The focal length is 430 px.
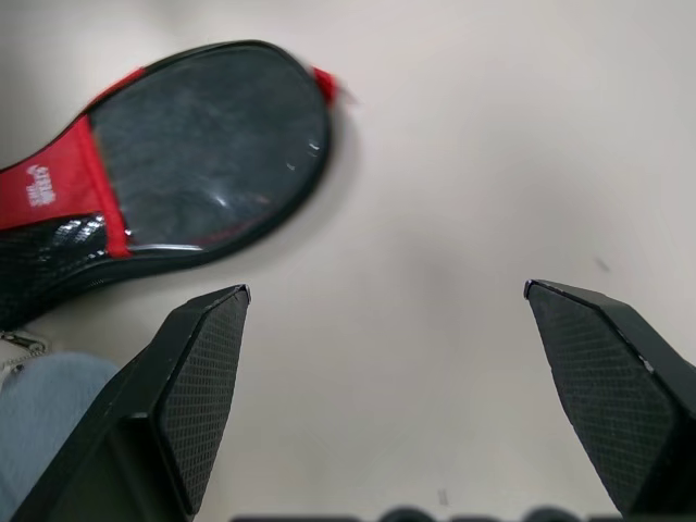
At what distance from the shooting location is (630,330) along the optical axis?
0.231 ft

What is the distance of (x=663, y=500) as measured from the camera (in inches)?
2.43

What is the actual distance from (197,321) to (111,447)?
2.4 cm

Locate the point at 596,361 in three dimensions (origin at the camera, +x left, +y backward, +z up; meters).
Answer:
(-0.046, -0.076, -0.018)

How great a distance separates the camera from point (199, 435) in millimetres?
72

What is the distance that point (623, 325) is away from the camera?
72mm

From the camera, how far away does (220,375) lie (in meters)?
0.084

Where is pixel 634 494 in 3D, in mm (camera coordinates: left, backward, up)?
(-46, -66, -37)

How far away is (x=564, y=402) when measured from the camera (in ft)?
0.291

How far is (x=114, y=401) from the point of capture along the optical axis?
0.198 feet

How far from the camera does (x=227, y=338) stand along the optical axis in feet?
0.299

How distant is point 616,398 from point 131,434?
76mm

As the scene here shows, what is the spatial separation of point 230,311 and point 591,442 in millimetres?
75

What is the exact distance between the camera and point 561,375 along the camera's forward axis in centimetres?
8.9

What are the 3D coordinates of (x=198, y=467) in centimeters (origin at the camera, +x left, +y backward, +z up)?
(2.4, -7.1, -3.5)
